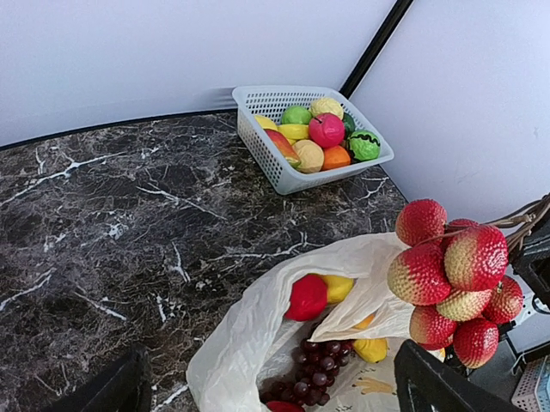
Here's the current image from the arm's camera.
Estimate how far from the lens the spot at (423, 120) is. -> 73.5 cm
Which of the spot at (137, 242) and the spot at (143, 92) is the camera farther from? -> The spot at (143, 92)
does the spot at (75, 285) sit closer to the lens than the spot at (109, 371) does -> No
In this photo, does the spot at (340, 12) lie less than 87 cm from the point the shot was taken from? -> Yes
